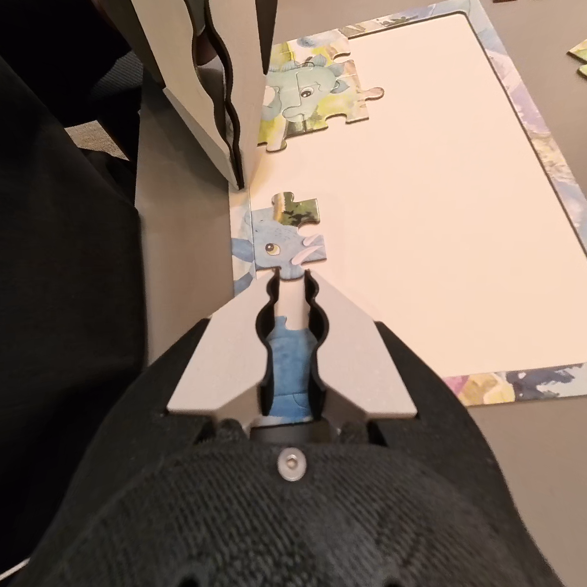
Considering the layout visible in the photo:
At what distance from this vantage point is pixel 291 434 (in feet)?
0.437

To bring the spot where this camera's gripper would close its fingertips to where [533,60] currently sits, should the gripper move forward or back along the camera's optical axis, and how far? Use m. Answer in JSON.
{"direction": "forward", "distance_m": 0.024}

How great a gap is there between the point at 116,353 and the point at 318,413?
12.0 cm

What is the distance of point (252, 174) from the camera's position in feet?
0.604

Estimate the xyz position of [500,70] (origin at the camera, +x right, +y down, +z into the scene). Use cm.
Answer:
(15.0, -16.2, 17.8)

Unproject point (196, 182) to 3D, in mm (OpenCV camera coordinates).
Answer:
(-74, -86, 190)

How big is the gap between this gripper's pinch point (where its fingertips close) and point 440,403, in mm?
105

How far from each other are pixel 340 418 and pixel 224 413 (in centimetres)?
3.2

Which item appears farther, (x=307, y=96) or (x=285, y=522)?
(x=307, y=96)

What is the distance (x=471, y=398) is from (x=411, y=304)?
0.181 ft

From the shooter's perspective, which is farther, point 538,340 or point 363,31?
point 363,31

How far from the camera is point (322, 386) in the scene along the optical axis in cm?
7.0

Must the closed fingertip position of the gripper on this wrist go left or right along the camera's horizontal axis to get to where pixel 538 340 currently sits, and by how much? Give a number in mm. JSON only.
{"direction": "right", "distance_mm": 129}

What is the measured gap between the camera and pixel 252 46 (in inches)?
5.44

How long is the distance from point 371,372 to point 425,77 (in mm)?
232

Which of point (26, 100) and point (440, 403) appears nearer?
point (440, 403)

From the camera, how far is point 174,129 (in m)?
0.208

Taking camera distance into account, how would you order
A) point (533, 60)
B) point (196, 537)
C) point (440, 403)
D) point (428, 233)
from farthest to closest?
1. point (533, 60)
2. point (428, 233)
3. point (440, 403)
4. point (196, 537)

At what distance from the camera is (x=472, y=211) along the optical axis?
6.03 inches

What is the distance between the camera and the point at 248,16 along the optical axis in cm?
13.2

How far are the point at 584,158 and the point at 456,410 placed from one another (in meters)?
0.200

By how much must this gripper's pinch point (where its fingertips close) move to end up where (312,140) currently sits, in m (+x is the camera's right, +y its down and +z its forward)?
(0.014, -0.101, 0.032)

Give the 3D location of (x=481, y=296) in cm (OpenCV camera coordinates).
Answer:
(10.6, 0.2, 13.9)

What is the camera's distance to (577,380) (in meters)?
0.122

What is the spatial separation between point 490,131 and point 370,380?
19.9 cm

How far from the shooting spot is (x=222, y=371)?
0.241 feet

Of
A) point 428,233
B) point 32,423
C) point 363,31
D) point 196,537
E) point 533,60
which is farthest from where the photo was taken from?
point 363,31
